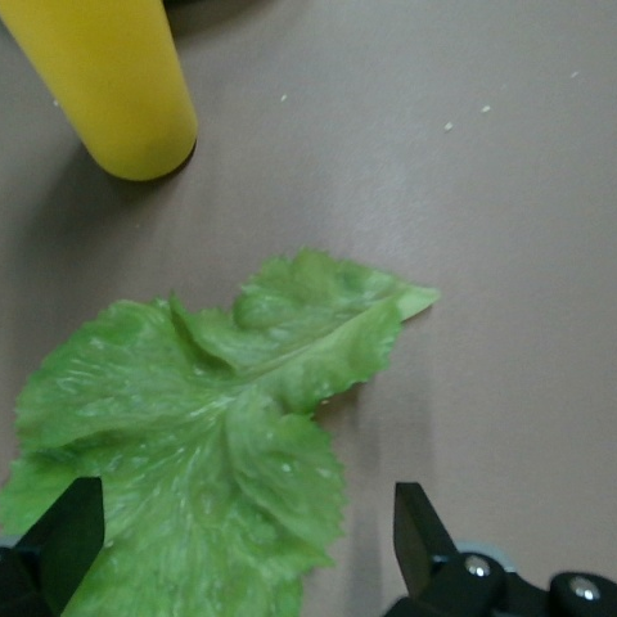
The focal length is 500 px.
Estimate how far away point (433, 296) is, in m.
0.193
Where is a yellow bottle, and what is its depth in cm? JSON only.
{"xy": [104, 54], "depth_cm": 14.7}
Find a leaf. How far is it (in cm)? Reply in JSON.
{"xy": [167, 401], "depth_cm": 16.6}
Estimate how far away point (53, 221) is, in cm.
20.5
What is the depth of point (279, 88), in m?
0.223
